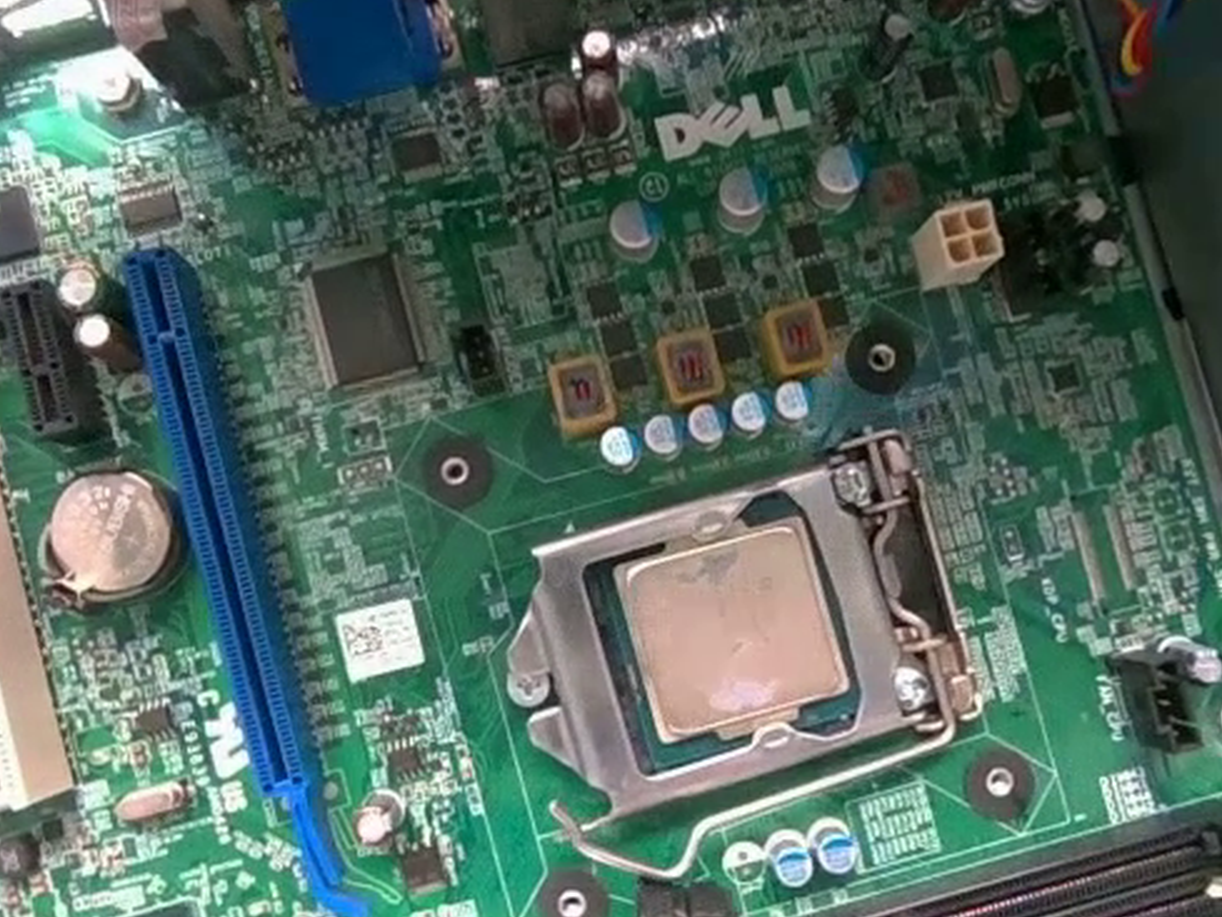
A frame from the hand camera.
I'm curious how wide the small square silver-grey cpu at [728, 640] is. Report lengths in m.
About 0.03 m, judging by the image.
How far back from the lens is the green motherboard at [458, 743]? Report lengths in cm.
Roughly 16 cm from the viewpoint.
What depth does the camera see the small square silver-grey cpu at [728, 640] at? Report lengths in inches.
6 in or so.
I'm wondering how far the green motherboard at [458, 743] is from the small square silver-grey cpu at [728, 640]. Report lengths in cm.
Close to 5 cm.
